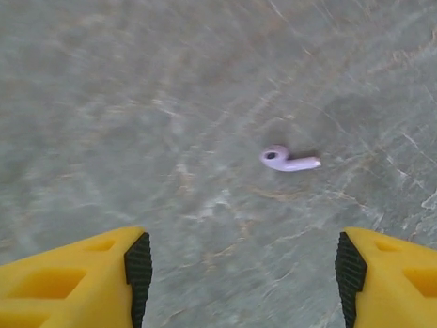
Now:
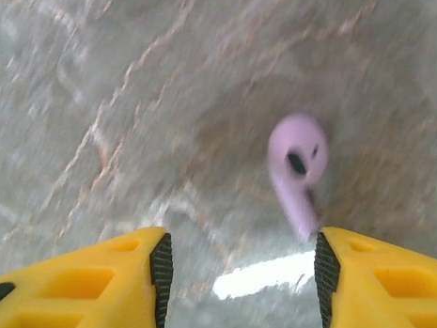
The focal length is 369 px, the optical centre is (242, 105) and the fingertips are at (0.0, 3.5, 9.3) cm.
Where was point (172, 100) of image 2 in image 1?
[219, 148]
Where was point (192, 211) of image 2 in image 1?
[226, 203]
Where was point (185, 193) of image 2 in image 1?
[222, 194]
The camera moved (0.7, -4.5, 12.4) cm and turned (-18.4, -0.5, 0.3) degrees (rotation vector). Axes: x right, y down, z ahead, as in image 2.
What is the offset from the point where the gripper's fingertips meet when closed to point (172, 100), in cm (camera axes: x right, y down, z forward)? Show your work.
Same point in image 1: (219, 148)
Lens distortion: small
With the camera's turn undone = (219, 148) rotated by (18.4, 0.5, -0.3) degrees = (222, 28)
Parallax in y = 28 − 100 = -72 px
Pixels from centre = 28 − 105 = -77 px
Depth = (focal length × move down − pixels from centre × move ahead) / parallax = (369 × (-4.5) − (-77) × 12.4) / (-72) = (-1660.5 − (-954.8)) / (-72) = -705.7 / (-72) = 9.8 cm
Right of the camera = (x − centre x) × depth / focal length = (172 − 242) × 9.8 / 369 = -1.9 cm
Down from the camera = (y − centre y) × depth / focal length = (100 − 105) × 9.8 / 369 = -0.1 cm
From the fingertips = (right, down, depth) − fingertips = (-1.9, -0.1, 9.8) − (0.0, 3.5, 9.3) = (-1.9, -3.6, 0.5) cm
Between the fingers? no
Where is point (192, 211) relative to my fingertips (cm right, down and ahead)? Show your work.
Same point in image 1: (226, 203)
Lens distortion: small
With the camera's turn undone = (226, 203) rotated by (18.4, 0.5, -0.3) degrees = (230, 82)
Parallax in y = 82 − 211 = -129 px
Pixels from centre = 82 − 105 = -23 px
Depth = (focal length × move down − pixels from centre × move ahead) / parallax = (369 × (-4.5) − (-23) × 12.4) / (-129) = (-1660.5 − (-285.2)) / (-129) = -1375.3 / (-129) = 10.7 cm
Right of the camera = (x − centre x) × depth / focal length = (192 − 242) × 10.7 / 369 = -1.4 cm
Down from the camera = (y − centre y) × depth / focal length = (211 − 105) × 10.7 / 369 = 3.1 cm
From the fingertips = (right, down, depth) − fingertips = (-1.4, 3.1, 10.7) − (0.0, 3.5, 9.3) = (-1.4, -0.4, 1.4) cm
Between the fingers? maybe
